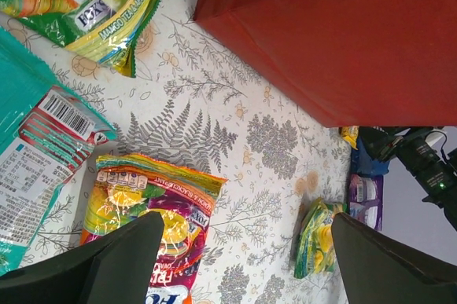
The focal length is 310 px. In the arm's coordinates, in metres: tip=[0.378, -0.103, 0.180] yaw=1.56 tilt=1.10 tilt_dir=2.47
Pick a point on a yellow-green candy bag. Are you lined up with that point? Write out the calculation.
Yellow-green candy bag: at (97, 20)
Going straight down, the gripper lands at: (104, 188)
Offset right in the picture ~ -0.005 m
Offset up in the picture ~ 0.124 m
Picture right, in the arm's axes = (cos(yaw), sin(yaw)) = (cos(1.56), sin(1.56)) = (0.011, 1.000)
Picture up, in the arm's axes = (-sin(yaw), cos(yaw)) = (-1.000, 0.011)
Move = offset right * picture right + offset up * picture up = -0.005 * (0.011, 1.000) + 0.124 * (-1.000, 0.011) = (-0.124, -0.004) m
New position = tip + move = (0.378, -0.103) + (-0.124, -0.004) = (0.254, -0.107) m
Length of the move = sqrt((-0.124)**2 + (-0.004)**2) = 0.124 m
Lined up (within 0.02 m)? 0.124 >= 0.02, so no
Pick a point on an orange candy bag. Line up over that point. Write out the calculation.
Orange candy bag: at (135, 184)
Going straight down, the gripper lands at: (104, 188)
Offset right in the picture ~ 0.025 m
Offset up in the picture ~ 0.001 m
Picture right, in the arm's axes = (cos(yaw), sin(yaw)) = (cos(1.56), sin(1.56)) = (0.011, 1.000)
Picture up, in the arm's axes = (-sin(yaw), cos(yaw)) = (-1.000, 0.011)
Move = offset right * picture right + offset up * picture up = 0.025 * (0.011, 1.000) + 0.001 * (-1.000, 0.011) = (-0.001, 0.025) m
New position = tip + move = (0.378, -0.103) + (-0.001, 0.025) = (0.377, -0.078) m
Length of the move = sqrt((-0.001)**2 + 0.025**2) = 0.025 m
Already lined up (within 0.02 m)? 0.025 >= 0.02, so no
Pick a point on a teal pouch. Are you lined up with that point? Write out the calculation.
Teal pouch: at (53, 130)
Going straight down, the gripper lands at: (104, 188)
Offset right in the picture ~ -0.037 m
Offset up in the picture ~ 0.044 m
Picture right, in the arm's axes = (cos(yaw), sin(yaw)) = (cos(1.56), sin(1.56)) = (0.011, 1.000)
Picture up, in the arm's axes = (-sin(yaw), cos(yaw)) = (-1.000, 0.011)
Move = offset right * picture right + offset up * picture up = -0.037 * (0.011, 1.000) + 0.044 * (-1.000, 0.011) = (-0.044, -0.037) m
New position = tip + move = (0.378, -0.103) + (-0.044, -0.037) = (0.334, -0.140) m
Length of the move = sqrt((-0.044)**2 + (-0.037)**2) = 0.057 m
Lined up (within 0.02 m)? 0.057 >= 0.02, so no
